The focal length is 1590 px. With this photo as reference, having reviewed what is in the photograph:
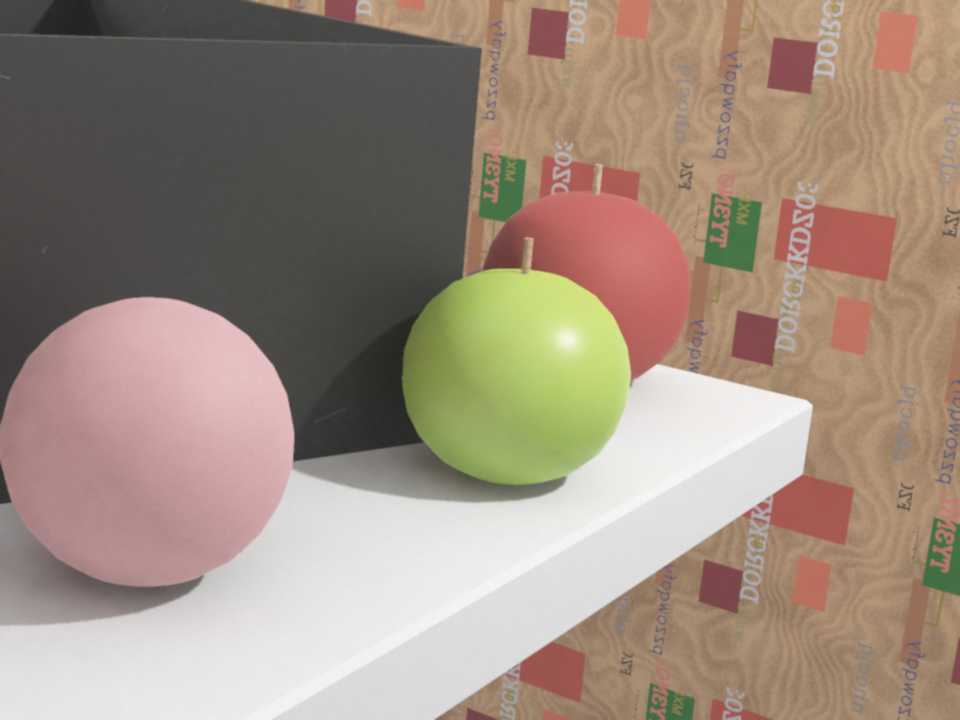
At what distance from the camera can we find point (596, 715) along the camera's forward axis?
3.513 feet

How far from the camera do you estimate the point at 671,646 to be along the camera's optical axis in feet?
3.377

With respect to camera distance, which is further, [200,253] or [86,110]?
[200,253]

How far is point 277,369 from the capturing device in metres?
0.452

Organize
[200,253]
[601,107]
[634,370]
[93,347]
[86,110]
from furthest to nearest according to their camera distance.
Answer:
[601,107]
[634,370]
[200,253]
[86,110]
[93,347]

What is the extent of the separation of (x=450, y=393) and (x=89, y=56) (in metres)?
0.128

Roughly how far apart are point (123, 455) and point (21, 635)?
4.6 cm

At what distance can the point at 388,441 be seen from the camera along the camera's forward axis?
0.482 meters

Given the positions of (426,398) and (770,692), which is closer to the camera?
(426,398)

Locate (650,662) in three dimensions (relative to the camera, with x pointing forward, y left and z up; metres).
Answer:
(1.040, -0.111, -0.197)

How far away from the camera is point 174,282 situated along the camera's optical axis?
0.426 meters

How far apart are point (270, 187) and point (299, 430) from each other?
7.3cm

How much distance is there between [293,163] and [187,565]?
130 mm

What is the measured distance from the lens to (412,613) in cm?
37.1

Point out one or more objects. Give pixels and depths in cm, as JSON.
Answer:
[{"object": "ball", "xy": [146, 442], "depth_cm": 33.8}]

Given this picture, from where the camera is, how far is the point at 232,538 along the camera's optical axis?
356 mm

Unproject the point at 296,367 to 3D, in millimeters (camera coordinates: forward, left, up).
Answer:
(455, 52, -2)

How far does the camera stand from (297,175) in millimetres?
439
